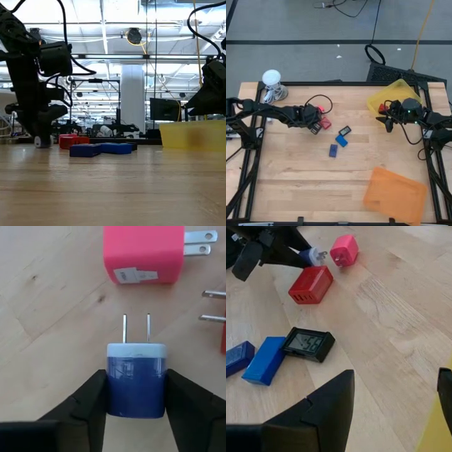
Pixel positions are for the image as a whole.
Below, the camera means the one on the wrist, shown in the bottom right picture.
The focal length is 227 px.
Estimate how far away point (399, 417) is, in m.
0.191
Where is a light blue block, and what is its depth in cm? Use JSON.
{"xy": [265, 359], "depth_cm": 27.3}
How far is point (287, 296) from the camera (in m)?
0.379
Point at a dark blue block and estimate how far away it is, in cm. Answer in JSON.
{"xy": [231, 361], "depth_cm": 29.4}
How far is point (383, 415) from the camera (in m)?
0.197
